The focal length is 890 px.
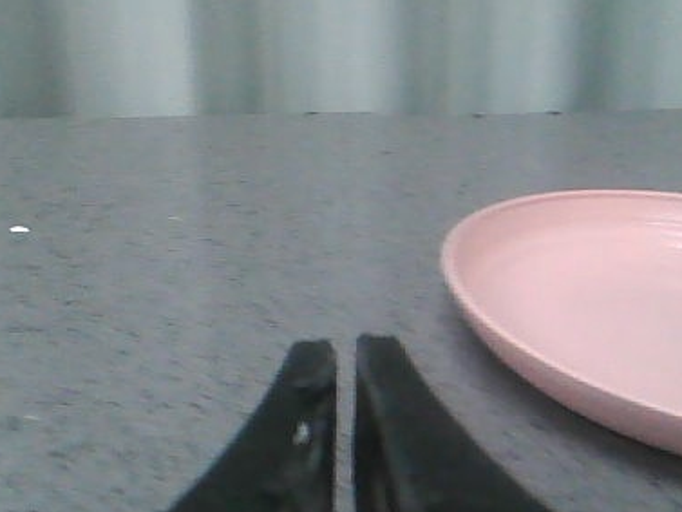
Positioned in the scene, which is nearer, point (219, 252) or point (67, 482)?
point (67, 482)

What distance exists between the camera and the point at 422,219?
0.47 metres

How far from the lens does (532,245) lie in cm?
39.8

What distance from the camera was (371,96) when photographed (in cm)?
64.8

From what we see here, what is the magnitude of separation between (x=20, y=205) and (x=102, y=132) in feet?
0.46

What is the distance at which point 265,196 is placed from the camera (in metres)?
0.49

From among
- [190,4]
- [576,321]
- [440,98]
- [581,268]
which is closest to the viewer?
[576,321]

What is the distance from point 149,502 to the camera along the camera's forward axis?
25.6cm

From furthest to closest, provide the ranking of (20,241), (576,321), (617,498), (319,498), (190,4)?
(190,4) > (20,241) > (576,321) > (617,498) > (319,498)

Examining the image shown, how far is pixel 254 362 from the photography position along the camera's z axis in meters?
0.33

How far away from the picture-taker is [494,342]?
11.54 inches

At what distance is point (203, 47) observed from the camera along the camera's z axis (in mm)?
609

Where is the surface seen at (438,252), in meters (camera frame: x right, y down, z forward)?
(0.047, -0.002, 0.427)

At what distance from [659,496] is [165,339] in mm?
180

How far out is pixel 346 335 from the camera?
347mm

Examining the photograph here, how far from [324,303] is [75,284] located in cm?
10.8

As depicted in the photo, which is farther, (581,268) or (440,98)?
(440,98)

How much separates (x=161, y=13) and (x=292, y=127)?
0.12 m

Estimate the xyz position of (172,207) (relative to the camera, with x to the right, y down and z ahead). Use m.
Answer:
(-0.090, -0.026, 0.475)

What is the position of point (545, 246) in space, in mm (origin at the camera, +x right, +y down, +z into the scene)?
(91, -4, 399)

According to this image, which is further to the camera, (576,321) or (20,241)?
(20,241)

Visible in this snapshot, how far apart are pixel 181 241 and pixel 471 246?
14.2 centimetres

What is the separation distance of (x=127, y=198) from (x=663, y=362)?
28.9cm
